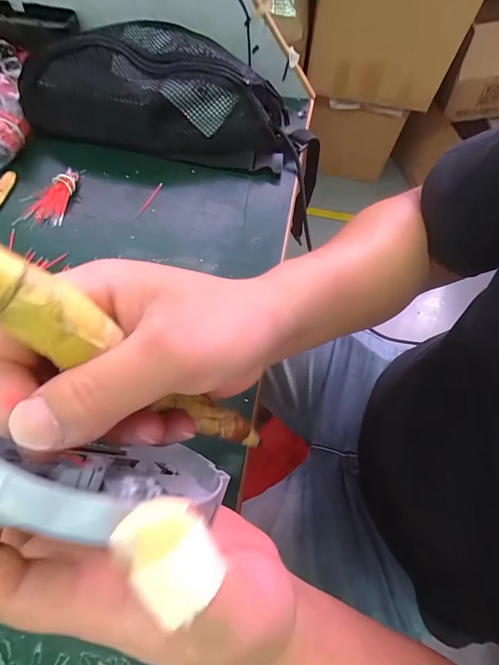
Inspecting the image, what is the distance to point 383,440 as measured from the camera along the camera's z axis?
446 mm

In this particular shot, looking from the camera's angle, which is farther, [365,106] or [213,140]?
[365,106]

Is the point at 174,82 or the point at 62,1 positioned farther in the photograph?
the point at 62,1

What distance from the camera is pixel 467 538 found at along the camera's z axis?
0.372 meters

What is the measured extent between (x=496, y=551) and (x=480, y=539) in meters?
0.017

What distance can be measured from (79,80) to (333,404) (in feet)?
1.556

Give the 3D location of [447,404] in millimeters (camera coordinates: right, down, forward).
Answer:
(267, 100, 422)

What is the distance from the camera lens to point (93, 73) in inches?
13.98

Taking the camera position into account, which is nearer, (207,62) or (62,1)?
(207,62)

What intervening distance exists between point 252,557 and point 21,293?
0.144 m

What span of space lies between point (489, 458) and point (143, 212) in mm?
515

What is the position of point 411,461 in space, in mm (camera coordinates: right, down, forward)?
(224, 179, 429)

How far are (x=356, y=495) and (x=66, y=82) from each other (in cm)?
53.7

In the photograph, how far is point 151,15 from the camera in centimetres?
39.4

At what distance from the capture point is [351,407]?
1.385 feet

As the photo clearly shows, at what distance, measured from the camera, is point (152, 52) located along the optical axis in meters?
0.363

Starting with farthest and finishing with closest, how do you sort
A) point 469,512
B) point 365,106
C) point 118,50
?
point 365,106
point 469,512
point 118,50

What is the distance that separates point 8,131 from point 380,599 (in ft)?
2.087

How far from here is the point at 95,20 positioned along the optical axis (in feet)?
1.363

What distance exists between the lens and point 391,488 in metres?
0.426

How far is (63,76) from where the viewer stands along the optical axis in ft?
1.178

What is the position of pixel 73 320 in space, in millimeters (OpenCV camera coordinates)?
(-61, -3, 115)

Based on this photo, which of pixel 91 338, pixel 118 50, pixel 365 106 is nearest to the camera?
pixel 91 338
